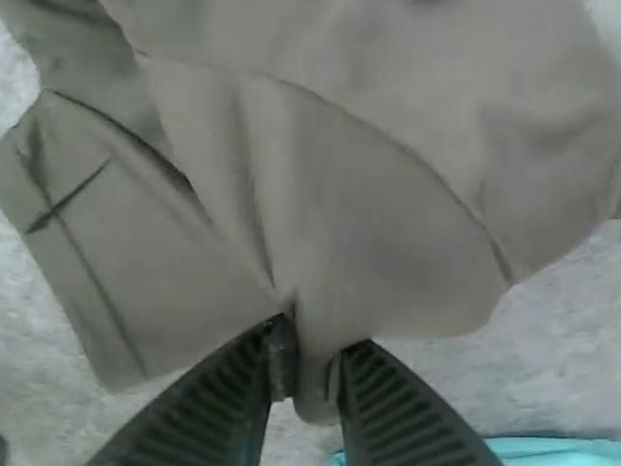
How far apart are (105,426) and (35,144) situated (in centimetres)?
13.2

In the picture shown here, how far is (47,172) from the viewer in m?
0.206

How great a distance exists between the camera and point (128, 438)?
3.49 inches

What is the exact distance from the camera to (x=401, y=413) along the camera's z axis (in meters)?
0.098

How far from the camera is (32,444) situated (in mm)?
259

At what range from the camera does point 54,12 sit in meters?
0.186

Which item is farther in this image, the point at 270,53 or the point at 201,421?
the point at 270,53

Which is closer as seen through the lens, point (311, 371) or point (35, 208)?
point (311, 371)

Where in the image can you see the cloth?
[346, 196]

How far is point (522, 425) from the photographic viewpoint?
0.274 m

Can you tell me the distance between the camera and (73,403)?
0.828 ft

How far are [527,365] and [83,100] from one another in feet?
0.740

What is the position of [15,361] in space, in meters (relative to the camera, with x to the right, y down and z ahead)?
(-0.128, 0.056, 0.245)

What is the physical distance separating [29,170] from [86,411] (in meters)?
0.114

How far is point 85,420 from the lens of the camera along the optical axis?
0.255m

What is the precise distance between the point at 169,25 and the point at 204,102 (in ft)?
0.089

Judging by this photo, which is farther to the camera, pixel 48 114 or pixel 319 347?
pixel 48 114

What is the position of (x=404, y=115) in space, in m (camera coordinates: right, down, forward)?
(0.030, -0.038, 0.175)
